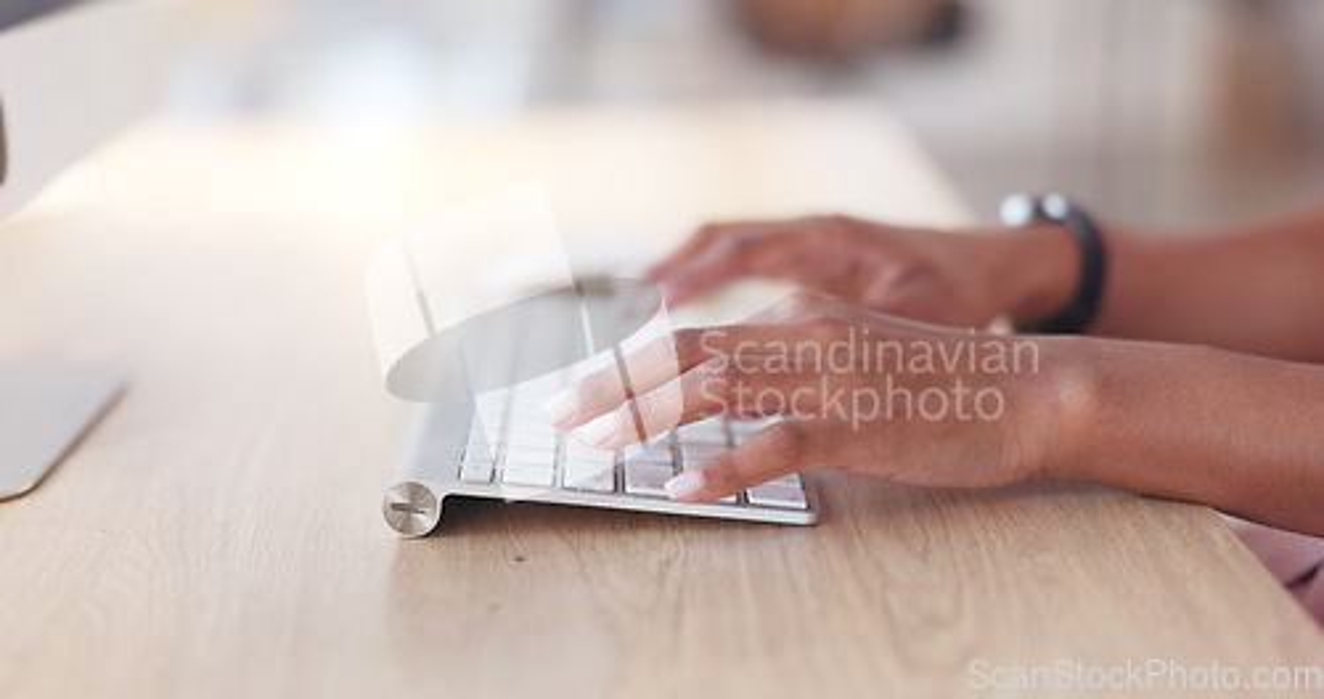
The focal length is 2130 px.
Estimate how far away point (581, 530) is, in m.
0.671
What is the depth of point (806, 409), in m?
0.679
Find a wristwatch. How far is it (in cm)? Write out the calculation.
Location: (1089, 258)
Edges: (1044, 197), (1087, 329)
Apparent size = √((1087 − 1044)² + (329 − 197)²) = 139 px
Actual size ≈ 5.9 cm
Depth = focal length × actual size / apparent size = 2130 × 5.9 / 139 = 90.4 cm
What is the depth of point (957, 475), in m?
0.682
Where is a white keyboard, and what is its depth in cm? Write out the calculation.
Location: (549, 454)
Edges: (417, 417), (803, 485)
Apparent size = √((803 − 417)² + (485 − 417)²) = 392 px
Actual size ≈ 12.6 cm
Depth = focal length × actual size / apparent size = 2130 × 12.6 / 392 = 68.5 cm
